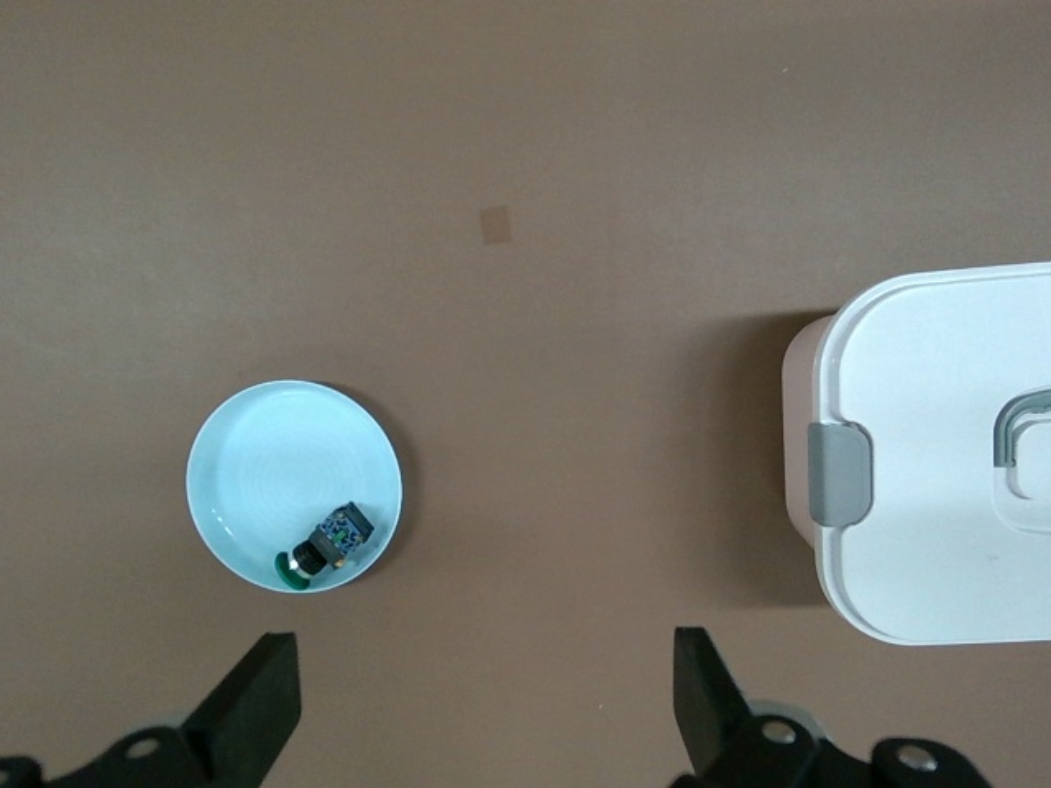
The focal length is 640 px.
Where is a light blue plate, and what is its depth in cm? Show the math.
Location: (289, 450)
Edge pixels: (188, 486), (401, 486)
Apparent size = 401 - 188 = 213 px
Real size: about 18.5 cm
Depth = focal length * real size / apparent size = 640 * 18.5 / 213 = 55.6 cm
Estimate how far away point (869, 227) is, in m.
0.52
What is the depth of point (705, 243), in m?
0.52
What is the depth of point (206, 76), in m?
0.52
